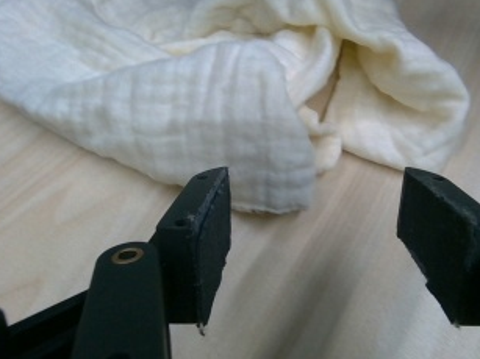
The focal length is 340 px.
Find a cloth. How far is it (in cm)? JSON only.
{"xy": [169, 74], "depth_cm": 12.7}
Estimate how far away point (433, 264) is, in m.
0.08
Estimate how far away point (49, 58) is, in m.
0.17
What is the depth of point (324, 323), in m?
0.12
